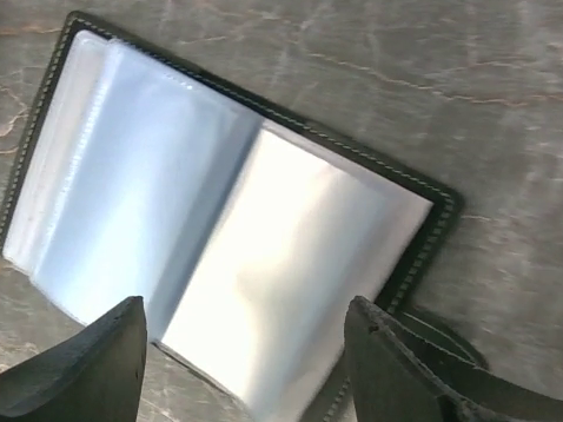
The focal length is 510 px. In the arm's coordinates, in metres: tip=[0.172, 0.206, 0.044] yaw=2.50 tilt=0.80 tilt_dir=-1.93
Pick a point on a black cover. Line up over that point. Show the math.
Black cover: at (324, 411)
Where the gripper would land: (270, 285)
Gap right in the picture ≈ 0.019 m
Gap up in the picture ≈ -0.048 m
Picture right, in the arm's axes = (cos(yaw), sin(yaw)) = (cos(2.50), sin(2.50)) = (-0.801, 0.598)
Picture up, in the arm's axes = (-sin(yaw), cos(yaw)) = (-0.598, -0.801)
Move = gap right × picture right + gap up × picture up = 0.019 × (-0.801, 0.598) + (-0.048) × (-0.598, -0.801) = (0.013, 0.050) m
Target = tip + move = (0.172, 0.206) + (0.013, 0.050) = (0.185, 0.256) m
Distance to move = √(0.013² + 0.050²) = 0.052 m
Lined up before the move (within 0.02 m)? 0.052 ≥ 0.02, so no
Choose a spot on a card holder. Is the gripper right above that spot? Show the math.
Card holder: at (192, 200)
Where the gripper would land: (270, 285)
Gap right in the picture ≈ -0.029 m
Gap up in the picture ≈ 0.029 m
Picture right, in the arm's axes = (cos(yaw), sin(yaw)) = (cos(2.50), sin(2.50)) = (-0.801, 0.598)
Picture up, in the arm's axes = (-sin(yaw), cos(yaw)) = (-0.598, -0.801)
Move = gap right × picture right + gap up × picture up = -0.029 × (-0.801, 0.598) + 0.029 × (-0.598, -0.801) = (0.006, -0.041) m
Target = tip + move = (0.172, 0.206) + (0.006, -0.041) = (0.178, 0.165) m
Distance to move = √(0.006² + (-0.041)²) = 0.041 m
Lined up (within 0.02 m)? 0.041 ≥ 0.02, so no
